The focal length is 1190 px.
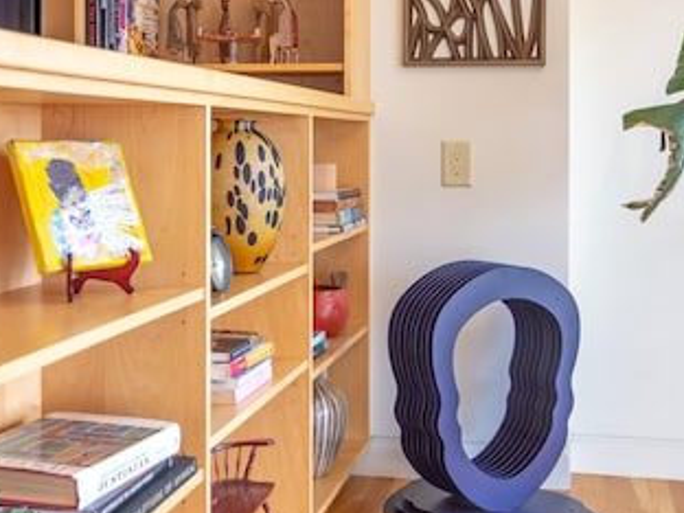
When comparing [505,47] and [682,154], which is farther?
[505,47]

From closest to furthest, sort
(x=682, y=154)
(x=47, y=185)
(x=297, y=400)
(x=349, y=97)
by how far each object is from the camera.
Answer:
1. (x=47, y=185)
2. (x=682, y=154)
3. (x=297, y=400)
4. (x=349, y=97)

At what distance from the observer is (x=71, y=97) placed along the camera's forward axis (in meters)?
1.51

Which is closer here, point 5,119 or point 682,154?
point 5,119

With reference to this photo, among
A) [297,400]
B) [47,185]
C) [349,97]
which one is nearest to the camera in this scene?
[47,185]

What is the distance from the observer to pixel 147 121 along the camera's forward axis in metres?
1.72

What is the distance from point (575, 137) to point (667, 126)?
3.75ft

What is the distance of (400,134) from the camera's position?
10.3 feet

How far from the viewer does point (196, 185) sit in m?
1.72

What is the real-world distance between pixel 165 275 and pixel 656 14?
6.24ft

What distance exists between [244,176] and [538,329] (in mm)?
1021

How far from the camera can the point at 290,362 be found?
2445 mm

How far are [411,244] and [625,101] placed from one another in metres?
0.68

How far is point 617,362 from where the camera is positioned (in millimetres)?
3250

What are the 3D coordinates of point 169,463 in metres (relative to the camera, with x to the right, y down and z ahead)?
(-0.24, 0.29, 1.67)

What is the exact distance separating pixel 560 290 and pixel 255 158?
3.09ft

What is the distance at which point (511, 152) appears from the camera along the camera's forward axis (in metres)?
3.10

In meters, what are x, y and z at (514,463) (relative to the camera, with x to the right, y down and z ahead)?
(0.39, 0.47, 2.81)

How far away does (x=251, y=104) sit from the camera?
196 cm

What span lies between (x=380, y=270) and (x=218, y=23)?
82 centimetres

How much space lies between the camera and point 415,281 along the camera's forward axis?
3.05m

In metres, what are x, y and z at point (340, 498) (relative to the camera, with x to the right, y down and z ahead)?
(0.00, 0.60, 3.00)
